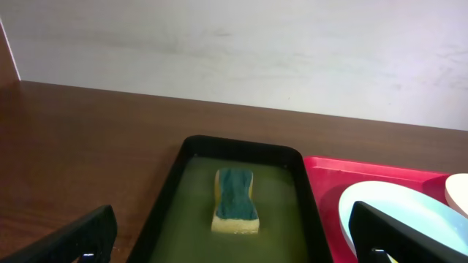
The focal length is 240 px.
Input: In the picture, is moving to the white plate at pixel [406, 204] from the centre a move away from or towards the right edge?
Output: towards
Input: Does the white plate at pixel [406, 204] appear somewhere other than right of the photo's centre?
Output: no
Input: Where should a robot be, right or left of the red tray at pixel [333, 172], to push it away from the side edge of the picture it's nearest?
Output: right
